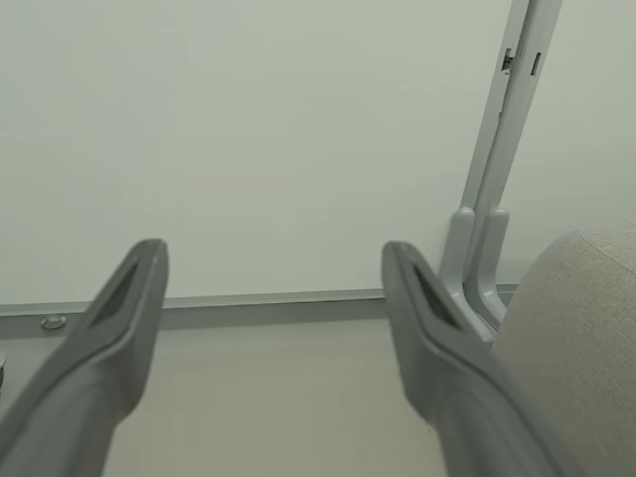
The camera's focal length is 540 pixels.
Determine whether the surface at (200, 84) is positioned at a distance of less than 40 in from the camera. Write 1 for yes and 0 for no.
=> 1
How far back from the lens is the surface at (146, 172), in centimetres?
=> 71.8 cm or so.
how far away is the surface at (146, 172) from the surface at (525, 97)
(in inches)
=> My estimate is 22.7 in.
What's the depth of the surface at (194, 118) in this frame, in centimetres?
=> 70.6 cm, roughly.
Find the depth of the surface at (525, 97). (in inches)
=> It's about 33.3 in away.
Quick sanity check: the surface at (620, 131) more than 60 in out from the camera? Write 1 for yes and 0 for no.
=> 0
